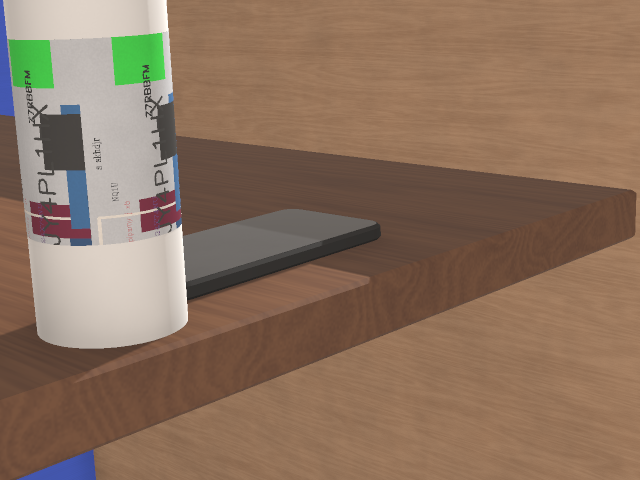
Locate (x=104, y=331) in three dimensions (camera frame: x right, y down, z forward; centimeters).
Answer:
(-8.1, 3.4, 41.7)

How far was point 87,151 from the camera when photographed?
0.40 m

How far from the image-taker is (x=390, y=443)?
1.21m

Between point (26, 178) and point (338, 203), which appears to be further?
point (338, 203)

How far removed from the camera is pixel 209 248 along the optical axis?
1.735 ft

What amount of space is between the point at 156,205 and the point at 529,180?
1.144 feet

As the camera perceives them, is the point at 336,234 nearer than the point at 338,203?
Yes

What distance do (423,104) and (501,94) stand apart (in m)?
0.09

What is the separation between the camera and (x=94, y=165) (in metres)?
0.40

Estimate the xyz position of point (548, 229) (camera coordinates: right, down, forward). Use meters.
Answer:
(0.124, -0.006, 0.600)

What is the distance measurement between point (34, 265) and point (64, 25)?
9.4 cm

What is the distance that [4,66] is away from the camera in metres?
1.45

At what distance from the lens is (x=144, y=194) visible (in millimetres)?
412

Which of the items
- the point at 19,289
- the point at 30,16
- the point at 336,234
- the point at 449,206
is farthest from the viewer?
the point at 449,206

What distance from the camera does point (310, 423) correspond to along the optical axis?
1292 mm

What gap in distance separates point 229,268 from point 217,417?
95.3 centimetres

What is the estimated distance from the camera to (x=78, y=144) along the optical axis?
399 millimetres

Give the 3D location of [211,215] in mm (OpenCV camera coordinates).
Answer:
(-63, -14, 639)

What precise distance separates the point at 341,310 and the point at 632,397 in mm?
575

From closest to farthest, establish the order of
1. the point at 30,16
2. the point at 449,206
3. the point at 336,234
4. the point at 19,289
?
the point at 30,16 → the point at 19,289 → the point at 336,234 → the point at 449,206

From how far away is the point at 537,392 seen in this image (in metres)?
1.05

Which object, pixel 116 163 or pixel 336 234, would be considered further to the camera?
pixel 336 234
